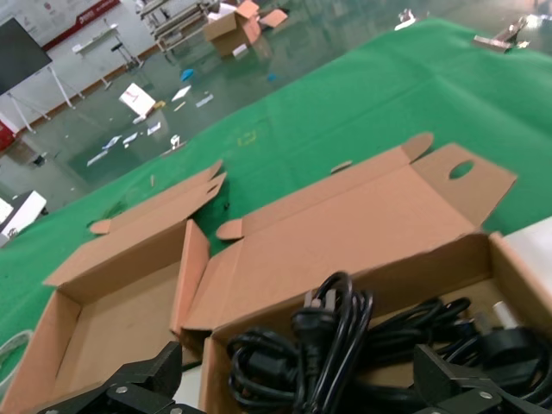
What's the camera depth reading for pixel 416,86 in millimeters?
529 millimeters

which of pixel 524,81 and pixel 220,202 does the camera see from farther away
pixel 220,202

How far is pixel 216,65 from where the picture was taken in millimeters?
4208 millimeters

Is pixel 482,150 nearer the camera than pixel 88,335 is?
yes

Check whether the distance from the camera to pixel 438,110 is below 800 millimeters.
yes

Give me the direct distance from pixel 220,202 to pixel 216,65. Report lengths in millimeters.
4123 millimeters

